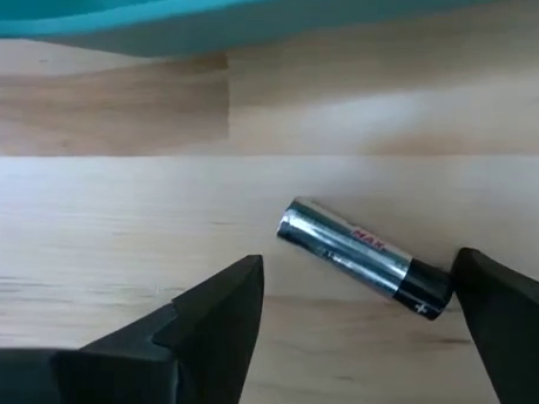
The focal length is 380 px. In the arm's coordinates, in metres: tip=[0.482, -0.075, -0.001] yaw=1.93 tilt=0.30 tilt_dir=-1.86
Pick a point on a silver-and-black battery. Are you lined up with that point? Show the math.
Silver-and-black battery: pixel (364, 258)
Spot straight below the gripper: (361, 272)
Gap right in the image ~ 0.002 m
Gap up in the image ~ 0.007 m
Image right, in the arm's axes = (cos(yaw), sin(yaw)) = (cos(1.93), sin(1.93)) = (-0.352, 0.936)
Image up, in the arm's axes = (-sin(yaw), cos(yaw)) = (-0.936, -0.352)
Move = gap right * image right + gap up * image up = 0.002 * (-0.352, 0.936) + 0.007 * (-0.936, -0.352) = (-0.007, -0.001) m
Target = tip + move = (0.482, -0.075) + (-0.007, -0.001) = (0.475, -0.076) m
Length of the move = sqrt((-0.007)**2 + (-0.001)**2) = 0.007 m
Lined up (within 0.02 m)? 0.007 < 0.02, so yes
